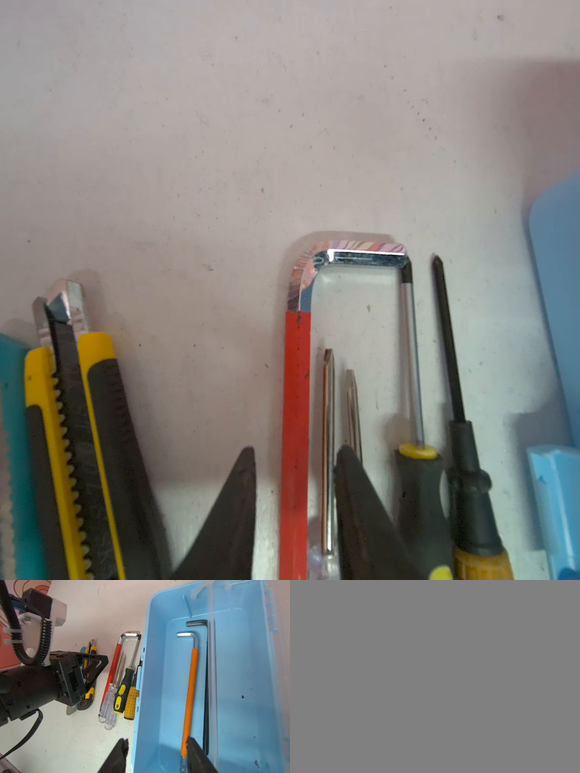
The up/down move of the end effector in its own frame that lines it up with the black hex key seen at (x=196, y=623) is 3.2 cm up.
From the end effector fingertips to the tool kit seen at (x=165, y=680) it is 17.2 cm.
Ignoring sideways offset, the orange hex key seen at (x=190, y=696) is ahead of the fingertips along the gripper's pointing direction by 12.1 cm.
